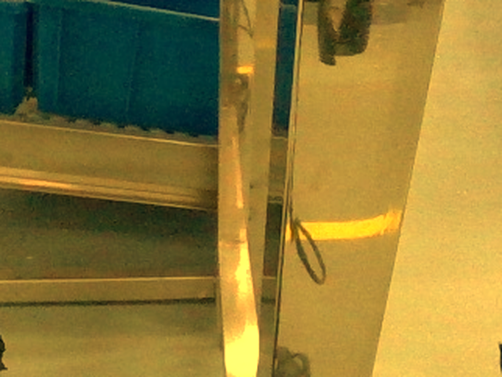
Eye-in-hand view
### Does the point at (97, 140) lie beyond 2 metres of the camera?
No

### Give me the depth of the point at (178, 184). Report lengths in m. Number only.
0.885

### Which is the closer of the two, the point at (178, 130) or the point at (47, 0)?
point at (47, 0)

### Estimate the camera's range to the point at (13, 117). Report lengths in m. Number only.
0.822

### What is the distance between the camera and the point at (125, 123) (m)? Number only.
0.894

